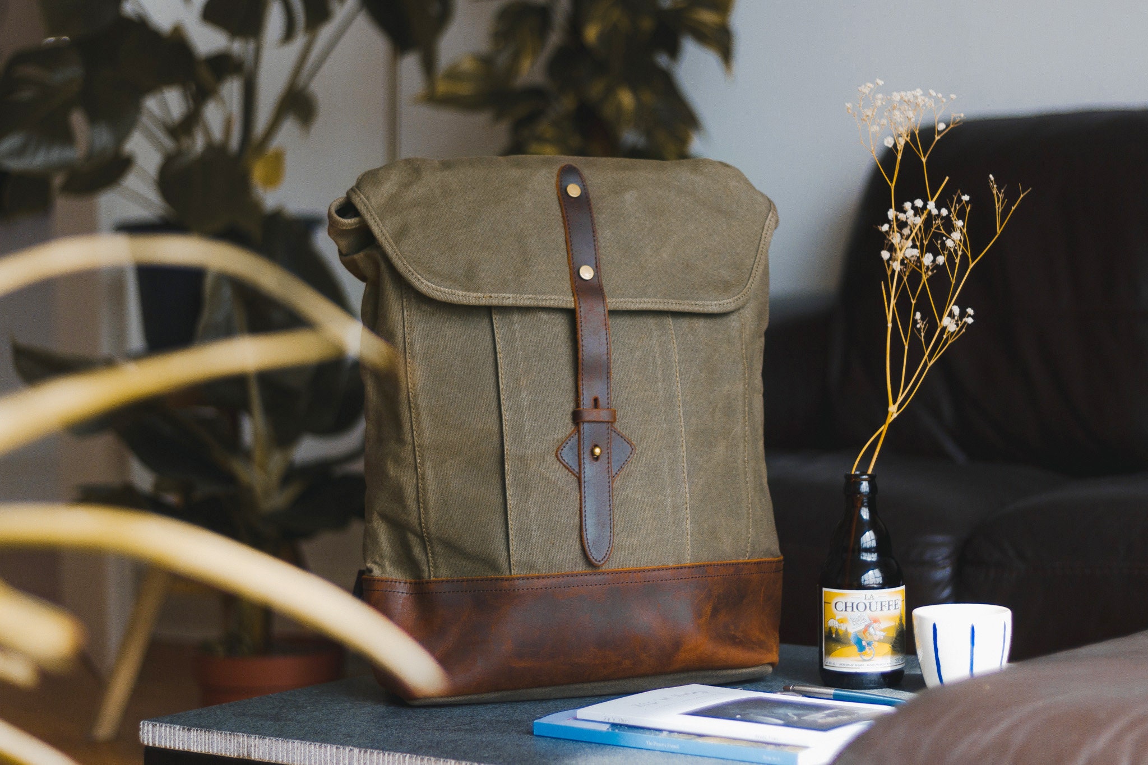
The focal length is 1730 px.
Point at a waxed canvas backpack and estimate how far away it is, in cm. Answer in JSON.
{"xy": [568, 422], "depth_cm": 146.3}
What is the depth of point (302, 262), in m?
2.58
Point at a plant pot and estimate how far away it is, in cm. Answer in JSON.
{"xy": [268, 671], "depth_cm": 242.0}
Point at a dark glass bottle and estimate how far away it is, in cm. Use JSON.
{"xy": [862, 597], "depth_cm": 142.6}
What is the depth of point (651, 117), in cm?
273.5
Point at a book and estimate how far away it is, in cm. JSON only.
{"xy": [740, 714], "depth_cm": 127.1}
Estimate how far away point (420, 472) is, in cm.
145.6
